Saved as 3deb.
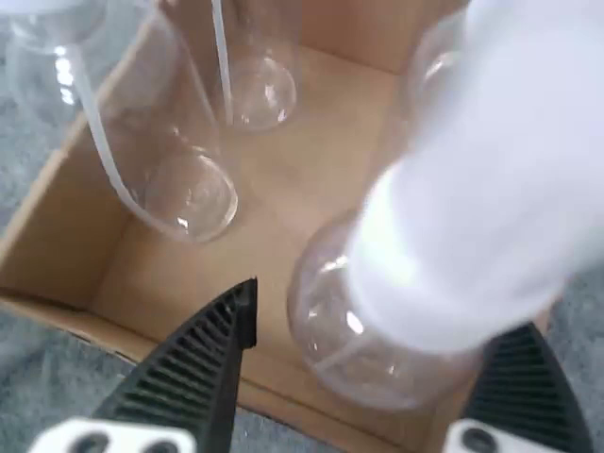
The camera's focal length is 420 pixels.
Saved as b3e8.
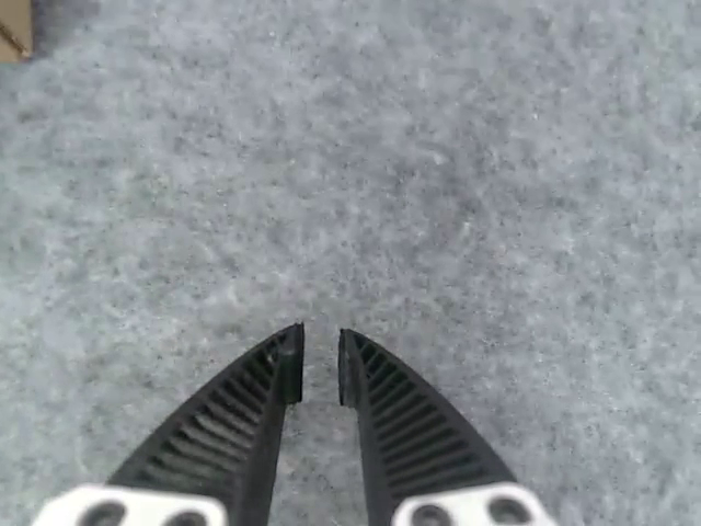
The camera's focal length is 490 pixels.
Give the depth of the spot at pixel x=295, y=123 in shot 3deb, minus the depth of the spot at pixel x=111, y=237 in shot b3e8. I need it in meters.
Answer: 0.08
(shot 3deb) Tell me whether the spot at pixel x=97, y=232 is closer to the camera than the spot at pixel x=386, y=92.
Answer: Yep.
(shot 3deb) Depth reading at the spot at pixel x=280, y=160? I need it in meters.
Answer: 0.21
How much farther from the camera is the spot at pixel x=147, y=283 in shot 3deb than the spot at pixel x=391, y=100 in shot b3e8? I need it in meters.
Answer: 0.05
